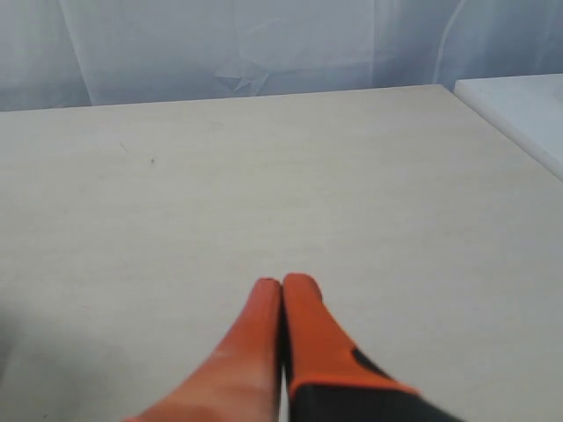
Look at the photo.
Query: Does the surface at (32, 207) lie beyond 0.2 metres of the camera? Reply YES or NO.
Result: YES
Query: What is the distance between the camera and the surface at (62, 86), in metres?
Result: 0.666
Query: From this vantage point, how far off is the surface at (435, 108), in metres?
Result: 0.648
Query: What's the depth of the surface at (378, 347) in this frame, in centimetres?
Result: 31.4
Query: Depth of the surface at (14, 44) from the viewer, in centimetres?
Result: 62.2
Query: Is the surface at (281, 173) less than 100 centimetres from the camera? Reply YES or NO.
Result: YES
